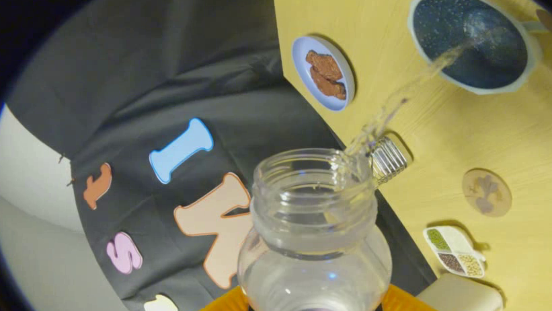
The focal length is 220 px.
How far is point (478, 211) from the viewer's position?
20.8cm

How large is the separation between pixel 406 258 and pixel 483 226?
0.428 metres

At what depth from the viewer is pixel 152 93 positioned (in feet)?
3.075

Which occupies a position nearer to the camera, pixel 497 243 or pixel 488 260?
pixel 497 243

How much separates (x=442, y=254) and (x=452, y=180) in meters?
0.203

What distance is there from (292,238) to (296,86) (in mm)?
631

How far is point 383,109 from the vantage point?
0.337 m

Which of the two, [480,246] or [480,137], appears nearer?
[480,137]

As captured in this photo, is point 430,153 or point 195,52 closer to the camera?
point 430,153

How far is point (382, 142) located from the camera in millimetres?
345

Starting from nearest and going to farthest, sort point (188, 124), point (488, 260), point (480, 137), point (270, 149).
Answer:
1. point (480, 137)
2. point (488, 260)
3. point (270, 149)
4. point (188, 124)

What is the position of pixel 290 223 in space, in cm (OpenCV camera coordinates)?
(0.4, 2.5, 6.8)

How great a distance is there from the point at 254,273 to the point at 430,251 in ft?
1.652

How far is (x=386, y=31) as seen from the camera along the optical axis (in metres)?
0.220

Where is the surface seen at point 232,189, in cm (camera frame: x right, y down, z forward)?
(-14.5, 12.2, 70.5)

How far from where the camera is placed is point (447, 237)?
10.76 inches

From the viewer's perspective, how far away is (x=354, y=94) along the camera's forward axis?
389 millimetres

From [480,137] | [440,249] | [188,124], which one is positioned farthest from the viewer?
[188,124]

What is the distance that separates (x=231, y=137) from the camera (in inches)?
30.02

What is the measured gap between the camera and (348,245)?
6.8 cm

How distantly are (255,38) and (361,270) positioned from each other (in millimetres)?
1041

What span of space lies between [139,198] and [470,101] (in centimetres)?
104.1

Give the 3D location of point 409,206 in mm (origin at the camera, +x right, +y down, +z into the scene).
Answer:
(280, 116, 390)
